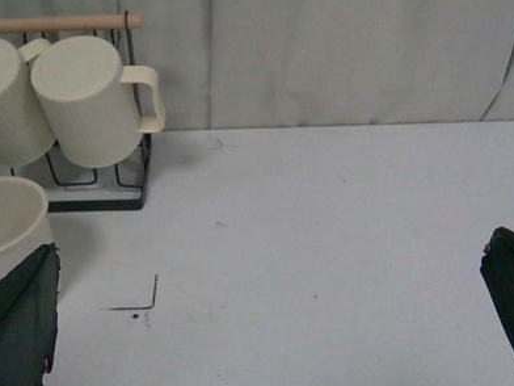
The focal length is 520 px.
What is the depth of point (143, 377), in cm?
36.0
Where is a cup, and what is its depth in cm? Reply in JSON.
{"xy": [83, 83], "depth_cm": 41.8}
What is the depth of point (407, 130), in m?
0.63
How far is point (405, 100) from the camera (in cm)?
61.2
